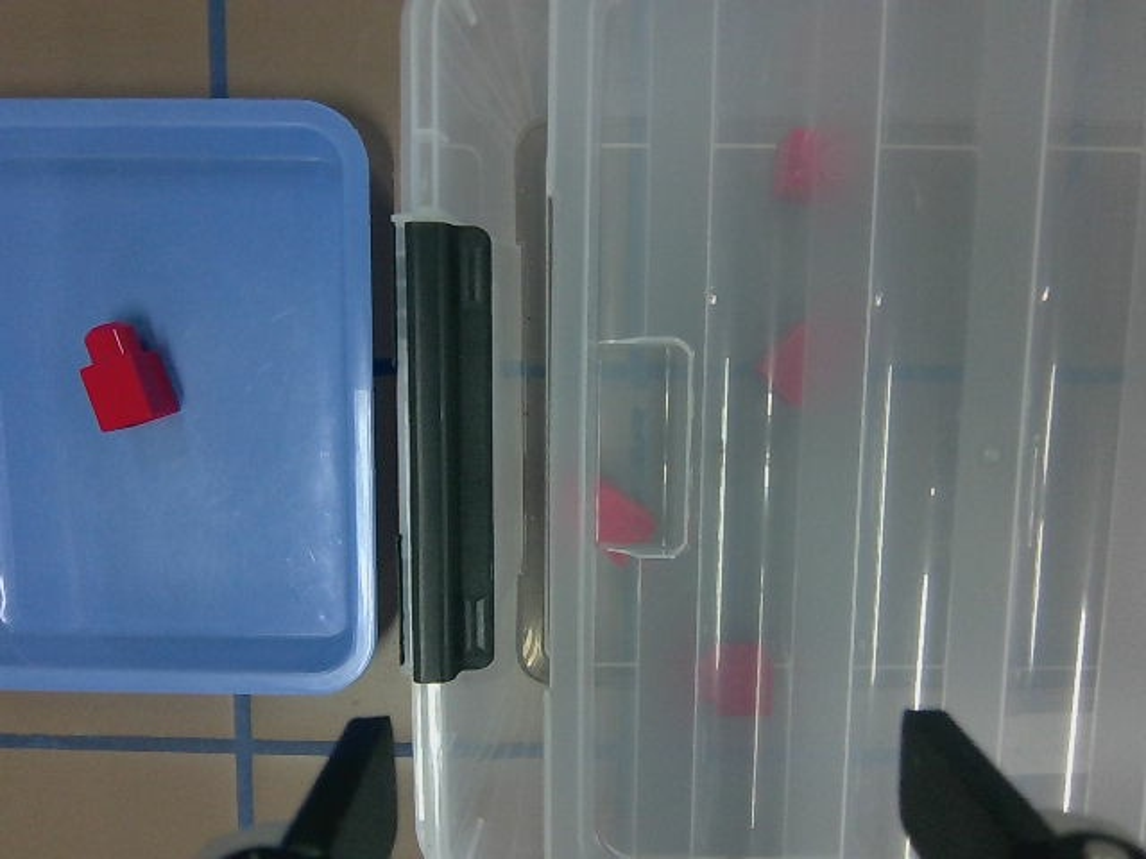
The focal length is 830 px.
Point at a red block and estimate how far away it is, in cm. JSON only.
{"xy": [126, 380], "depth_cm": 46.0}
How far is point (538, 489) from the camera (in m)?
0.492
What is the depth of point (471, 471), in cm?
32.6
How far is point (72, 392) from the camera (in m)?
0.491
